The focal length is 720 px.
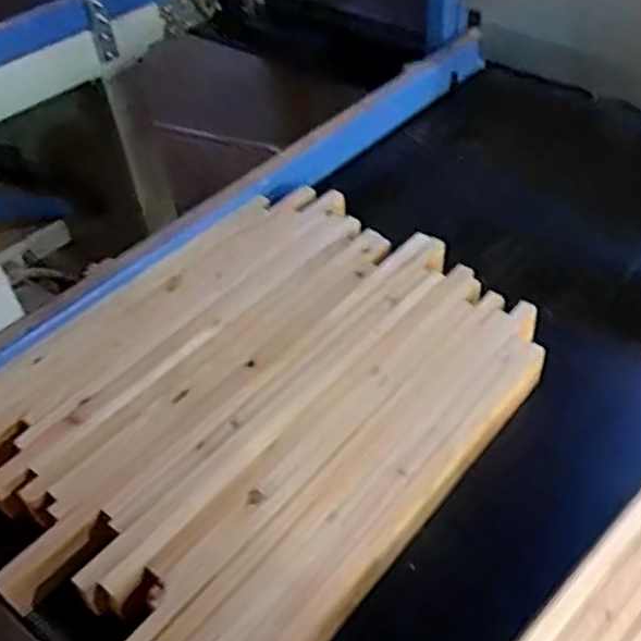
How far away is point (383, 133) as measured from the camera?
3.691 ft

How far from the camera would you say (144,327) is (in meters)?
0.802

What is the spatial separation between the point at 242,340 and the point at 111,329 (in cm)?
14.5

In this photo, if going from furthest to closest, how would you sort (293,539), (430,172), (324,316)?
(430,172)
(324,316)
(293,539)

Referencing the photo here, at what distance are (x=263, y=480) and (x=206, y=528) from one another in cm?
6.5

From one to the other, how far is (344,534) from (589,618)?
0.204 meters

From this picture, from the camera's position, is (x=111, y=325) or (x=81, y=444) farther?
(x=111, y=325)

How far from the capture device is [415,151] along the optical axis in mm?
1093

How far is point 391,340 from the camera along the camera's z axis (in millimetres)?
766

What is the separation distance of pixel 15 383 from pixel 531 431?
545 millimetres

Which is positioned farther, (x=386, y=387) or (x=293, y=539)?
(x=386, y=387)

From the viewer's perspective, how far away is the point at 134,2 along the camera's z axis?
165.2cm

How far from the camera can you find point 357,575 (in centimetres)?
58.5

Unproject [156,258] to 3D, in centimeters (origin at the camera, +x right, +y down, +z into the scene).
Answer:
(-19.3, -7.3, 87.2)

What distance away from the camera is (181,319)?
809 millimetres

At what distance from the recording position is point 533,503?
757 mm

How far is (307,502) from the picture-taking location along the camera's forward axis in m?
0.631

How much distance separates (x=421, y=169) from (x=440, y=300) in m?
0.317

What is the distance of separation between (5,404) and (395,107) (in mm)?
719

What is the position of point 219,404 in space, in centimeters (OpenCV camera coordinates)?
(-9.9, 8.3, 71.8)

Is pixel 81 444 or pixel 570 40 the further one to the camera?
pixel 570 40

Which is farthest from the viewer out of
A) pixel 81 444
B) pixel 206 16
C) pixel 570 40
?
pixel 206 16

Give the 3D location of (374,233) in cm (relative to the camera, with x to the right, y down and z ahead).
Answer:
(6.9, -10.9, 90.9)
